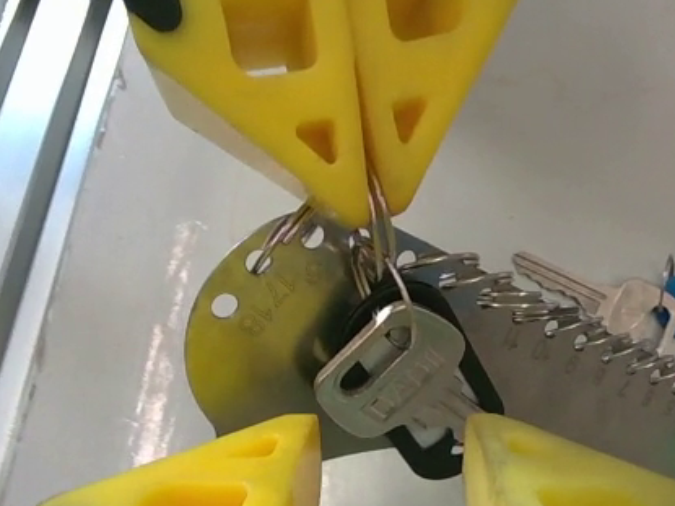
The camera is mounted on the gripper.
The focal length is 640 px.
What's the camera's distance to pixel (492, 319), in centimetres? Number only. 12.1
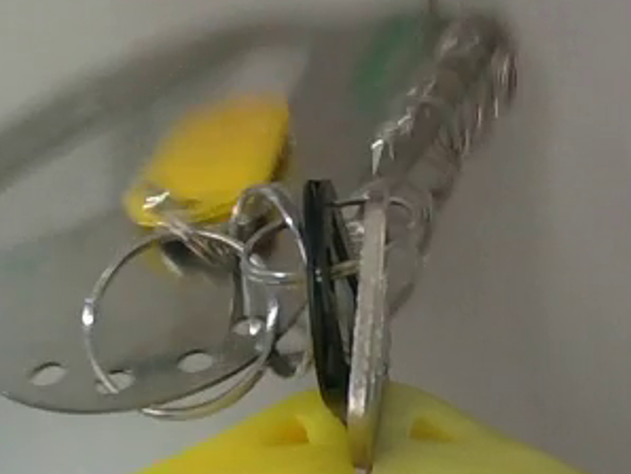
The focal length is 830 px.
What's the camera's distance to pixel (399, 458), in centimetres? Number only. 7.7
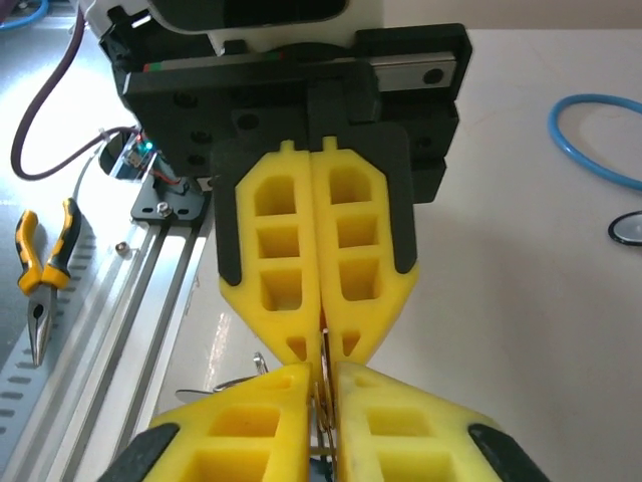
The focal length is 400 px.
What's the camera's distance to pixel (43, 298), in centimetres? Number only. 30.9
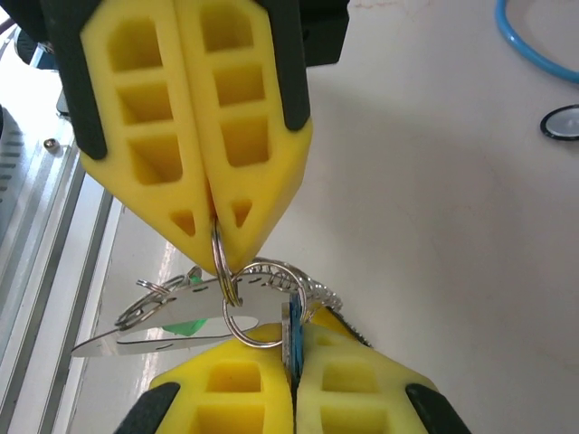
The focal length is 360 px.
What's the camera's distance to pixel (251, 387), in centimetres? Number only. 7.2
